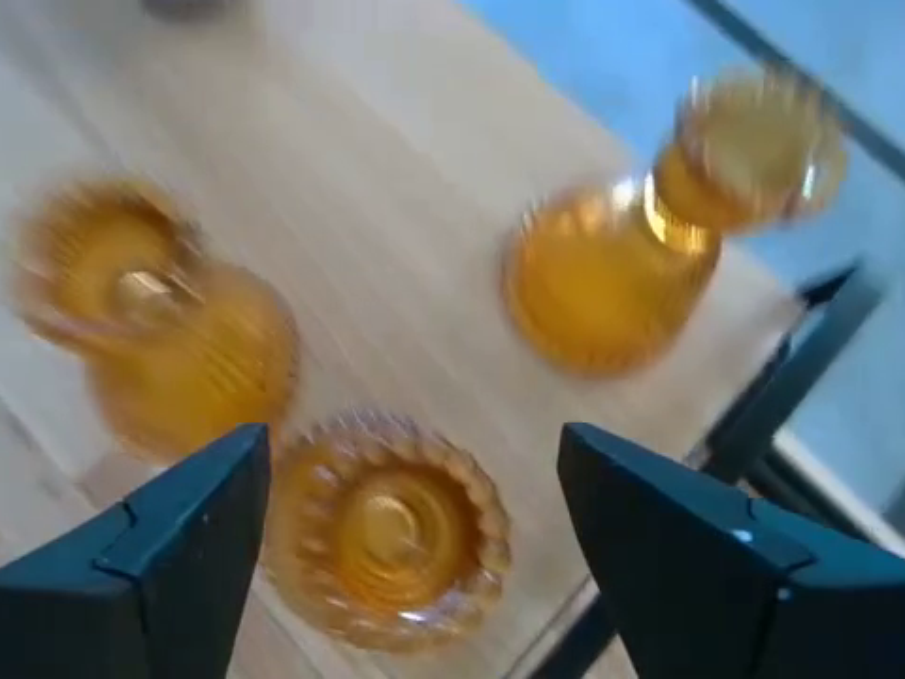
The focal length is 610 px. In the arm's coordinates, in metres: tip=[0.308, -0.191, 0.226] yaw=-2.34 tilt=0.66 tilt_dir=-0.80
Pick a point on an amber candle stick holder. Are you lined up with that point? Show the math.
Amber candle stick holder: pixel (387, 555)
Where the gripper would land if lowered straight down: (397, 476)
Gap right in the picture ≈ -0.002 m
Gap up in the picture ≈ -0.022 m
Picture right, in the arm's axes = (cos(yaw), sin(yaw)) = (cos(-2.34), sin(-2.34)) = (-0.696, -0.718)
Picture up, in the arm's axes = (-sin(yaw), cos(yaw)) = (0.718, -0.696)
Move = gap right × picture right + gap up × picture up = -0.002 × (-0.696, -0.718) + (-0.022) × (0.718, -0.696) = (-0.014, 0.017) m
New position = tip + move = (0.308, -0.191) + (-0.014, 0.017) = (0.294, -0.174) m
Distance to move = √((-0.014)² + 0.017²) = 0.022 m
Lined up (within 0.02 m)? 0.022 ≥ 0.02, so no
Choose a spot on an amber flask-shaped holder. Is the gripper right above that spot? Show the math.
Amber flask-shaped holder: pixel (613, 251)
Where the gripper would land if lowered straight down: (397, 476)
Gap right in the picture ≈ 0.064 m
Gap up in the picture ≈ 0.066 m
Picture right, in the arm's axes = (cos(yaw), sin(yaw)) = (cos(-2.34), sin(-2.34)) = (-0.696, -0.718)
Picture up, in the arm's axes = (-sin(yaw), cos(yaw)) = (0.718, -0.696)
Move = gap right × picture right + gap up × picture up = 0.064 × (-0.696, -0.718) + 0.066 × (0.718, -0.696) = (0.003, -0.092) m
New position = tip + move = (0.308, -0.191) + (0.003, -0.092) = (0.311, -0.283) m
Distance to move = √(0.003² + (-0.092)²) = 0.092 m
Lined up (within 0.02 m)? 0.092 ≥ 0.02, so no
